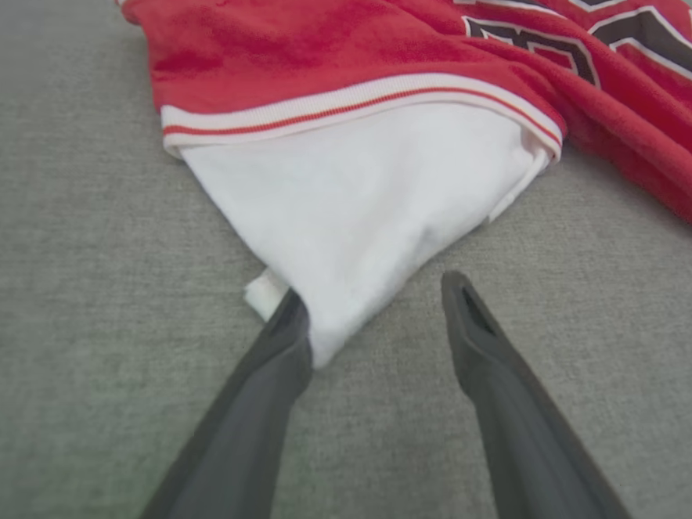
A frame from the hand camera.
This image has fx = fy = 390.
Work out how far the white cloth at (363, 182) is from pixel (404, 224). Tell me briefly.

2.3 centimeters or so.

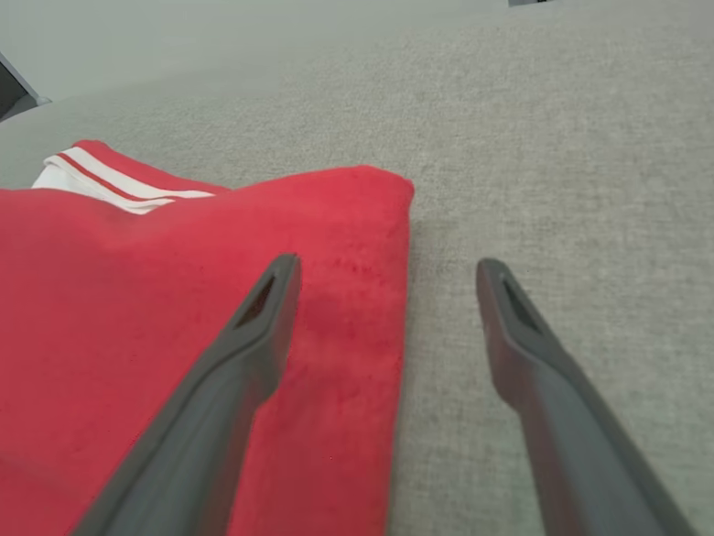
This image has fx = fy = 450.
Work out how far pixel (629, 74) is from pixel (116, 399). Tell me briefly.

23.3 centimeters or so.

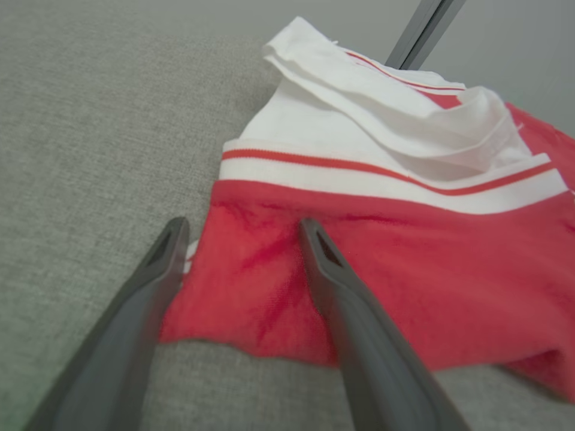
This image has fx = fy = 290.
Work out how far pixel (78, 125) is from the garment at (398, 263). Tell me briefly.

13.6 centimeters or so.

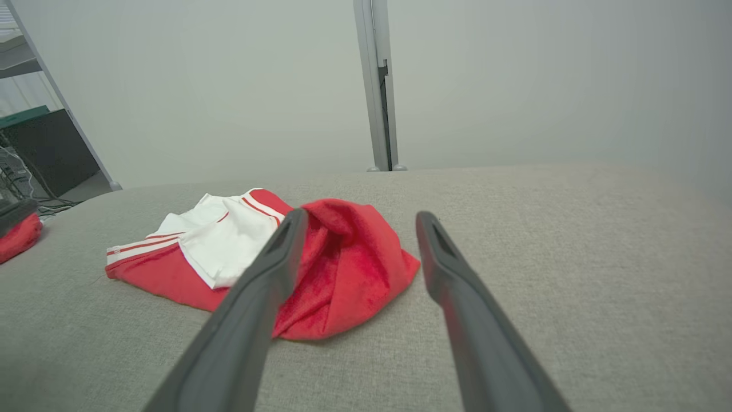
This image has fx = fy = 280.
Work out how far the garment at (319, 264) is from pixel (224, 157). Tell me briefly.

73.8 centimeters or so.

